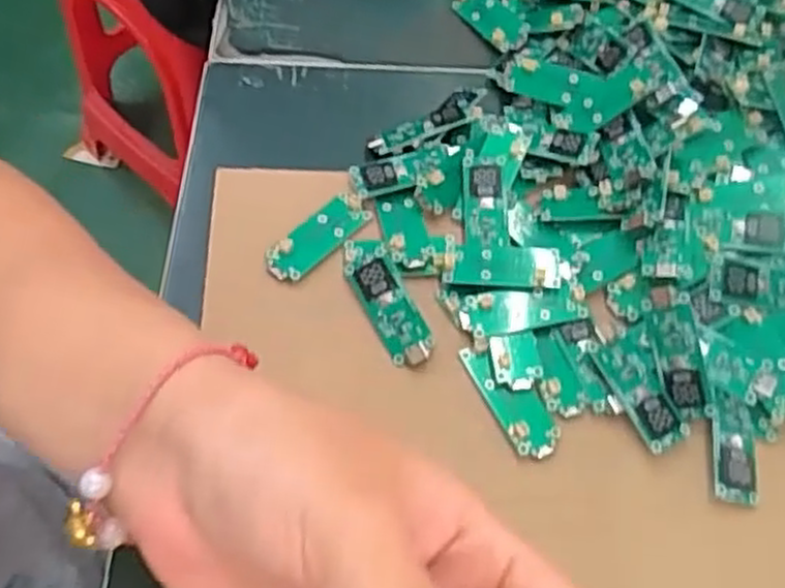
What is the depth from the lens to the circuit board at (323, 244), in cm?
34.0
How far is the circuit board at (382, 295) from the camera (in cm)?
32.6
